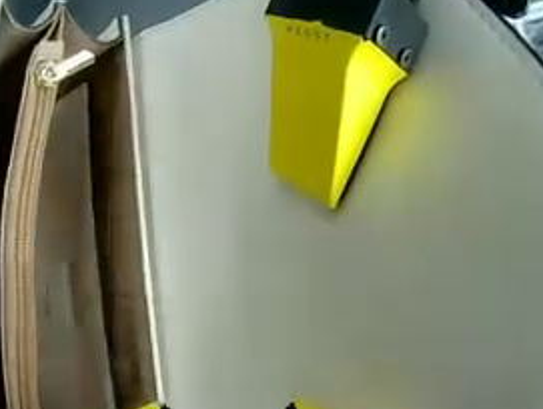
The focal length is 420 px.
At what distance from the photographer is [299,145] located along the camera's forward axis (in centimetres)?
10.0

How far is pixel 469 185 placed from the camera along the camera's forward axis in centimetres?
8.3

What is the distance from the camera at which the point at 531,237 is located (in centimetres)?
7.4

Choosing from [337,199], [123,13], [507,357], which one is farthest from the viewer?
[123,13]

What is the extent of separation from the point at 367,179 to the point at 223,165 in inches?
1.62

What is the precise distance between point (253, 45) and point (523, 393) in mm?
112

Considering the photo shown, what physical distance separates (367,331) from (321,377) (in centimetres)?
1.7

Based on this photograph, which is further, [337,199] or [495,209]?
[337,199]

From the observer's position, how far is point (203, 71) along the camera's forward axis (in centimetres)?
12.5

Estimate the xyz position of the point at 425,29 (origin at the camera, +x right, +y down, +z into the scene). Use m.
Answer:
(0.036, -0.041, 0.088)

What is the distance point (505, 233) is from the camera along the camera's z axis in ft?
0.256

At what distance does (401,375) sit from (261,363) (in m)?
0.039

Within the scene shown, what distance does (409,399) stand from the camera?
8.2 cm

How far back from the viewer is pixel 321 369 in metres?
0.094

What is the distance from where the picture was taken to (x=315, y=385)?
0.094 meters

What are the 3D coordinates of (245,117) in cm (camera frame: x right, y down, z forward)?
(-0.7, -2.4, 11.4)

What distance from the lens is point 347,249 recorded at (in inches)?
3.87

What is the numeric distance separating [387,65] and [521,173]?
3.6cm

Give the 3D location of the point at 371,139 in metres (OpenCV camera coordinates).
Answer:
(0.023, -0.015, 0.097)

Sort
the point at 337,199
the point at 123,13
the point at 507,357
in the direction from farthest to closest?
1. the point at 123,13
2. the point at 337,199
3. the point at 507,357

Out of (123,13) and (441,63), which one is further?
(123,13)

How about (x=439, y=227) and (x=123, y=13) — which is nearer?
(x=439, y=227)

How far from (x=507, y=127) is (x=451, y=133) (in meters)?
0.013
